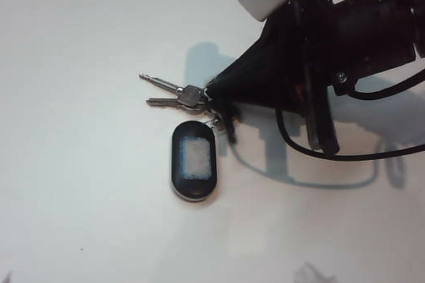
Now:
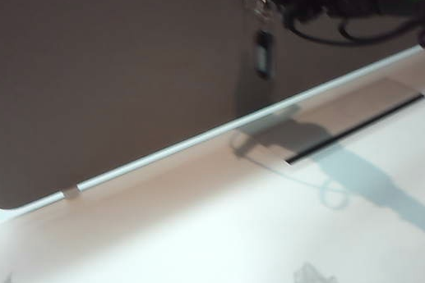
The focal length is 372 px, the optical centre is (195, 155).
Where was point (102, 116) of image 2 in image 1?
out of view
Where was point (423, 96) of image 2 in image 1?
out of view
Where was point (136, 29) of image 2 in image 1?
out of view
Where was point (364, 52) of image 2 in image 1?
out of view
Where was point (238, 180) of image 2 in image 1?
out of view
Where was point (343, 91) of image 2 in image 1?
out of view
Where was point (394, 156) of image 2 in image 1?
out of view
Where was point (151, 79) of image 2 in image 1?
out of view
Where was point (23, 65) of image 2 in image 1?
out of view
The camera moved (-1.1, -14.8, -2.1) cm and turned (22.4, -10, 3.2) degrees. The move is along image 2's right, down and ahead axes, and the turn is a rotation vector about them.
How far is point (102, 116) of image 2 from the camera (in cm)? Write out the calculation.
Same point in image 1: out of view, so can't triangulate
Depth by eye: about 52.4 cm
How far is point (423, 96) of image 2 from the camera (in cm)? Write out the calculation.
Same point in image 1: out of view, so can't triangulate
Depth by eye: about 76.2 cm
